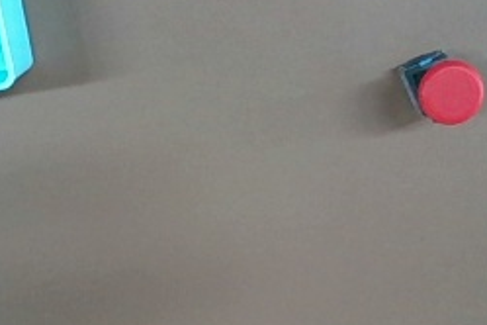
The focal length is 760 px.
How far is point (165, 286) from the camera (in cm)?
56.5
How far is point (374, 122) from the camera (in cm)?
53.6
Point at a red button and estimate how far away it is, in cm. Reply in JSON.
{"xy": [450, 91], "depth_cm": 45.3}
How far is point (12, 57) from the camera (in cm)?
48.4
